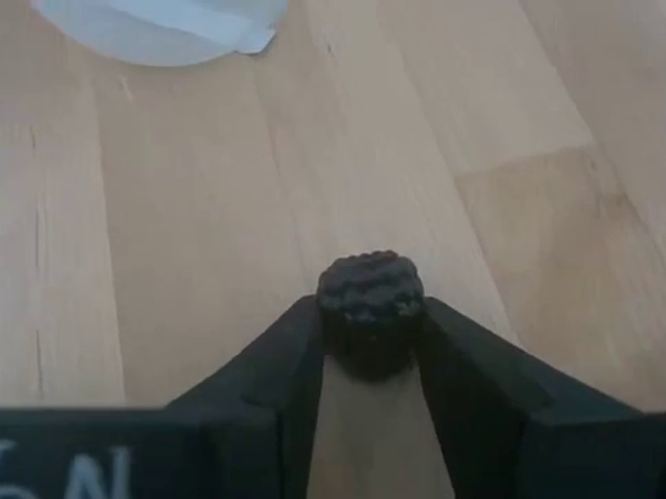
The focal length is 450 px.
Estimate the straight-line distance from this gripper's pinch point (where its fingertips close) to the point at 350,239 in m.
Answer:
0.025

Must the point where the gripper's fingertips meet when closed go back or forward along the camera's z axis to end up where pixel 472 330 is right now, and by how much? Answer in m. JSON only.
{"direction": "back", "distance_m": 0.024}

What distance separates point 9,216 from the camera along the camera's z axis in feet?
0.382

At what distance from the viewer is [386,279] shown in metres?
0.100

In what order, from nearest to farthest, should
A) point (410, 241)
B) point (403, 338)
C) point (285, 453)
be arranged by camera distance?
point (285, 453)
point (403, 338)
point (410, 241)

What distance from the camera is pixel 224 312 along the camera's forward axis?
0.111m

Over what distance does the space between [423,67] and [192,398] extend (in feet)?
0.398

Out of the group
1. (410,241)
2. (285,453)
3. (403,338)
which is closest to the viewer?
(285,453)

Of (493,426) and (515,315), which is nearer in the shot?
(493,426)

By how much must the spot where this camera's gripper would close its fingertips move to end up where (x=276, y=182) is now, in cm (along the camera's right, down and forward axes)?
(-2.6, -3.8, 1.5)

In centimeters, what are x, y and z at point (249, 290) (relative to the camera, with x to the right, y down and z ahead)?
(-2.1, 1.0, 11.3)

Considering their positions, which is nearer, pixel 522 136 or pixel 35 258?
pixel 35 258

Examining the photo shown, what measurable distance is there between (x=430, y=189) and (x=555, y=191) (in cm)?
3.6

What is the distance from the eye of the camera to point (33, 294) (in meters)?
0.110

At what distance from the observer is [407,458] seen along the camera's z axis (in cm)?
10.1

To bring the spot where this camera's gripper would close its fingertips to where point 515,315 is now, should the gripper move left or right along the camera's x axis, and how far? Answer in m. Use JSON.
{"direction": "right", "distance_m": 0.036}

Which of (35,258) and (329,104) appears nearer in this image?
(35,258)

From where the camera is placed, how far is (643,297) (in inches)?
4.65

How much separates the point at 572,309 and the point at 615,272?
1.7 cm

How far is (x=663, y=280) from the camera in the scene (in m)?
0.120

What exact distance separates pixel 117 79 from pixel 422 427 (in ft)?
0.421

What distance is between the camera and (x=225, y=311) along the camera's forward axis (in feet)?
0.365

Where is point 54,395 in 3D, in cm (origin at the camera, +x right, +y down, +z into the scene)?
(-6.4, 3.3, 10.2)

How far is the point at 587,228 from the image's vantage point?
12.5 cm

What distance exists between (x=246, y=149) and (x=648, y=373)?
12.0 centimetres

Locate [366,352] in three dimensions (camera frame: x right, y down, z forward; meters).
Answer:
(0.008, 0.023, 0.101)

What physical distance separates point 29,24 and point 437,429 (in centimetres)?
16.4
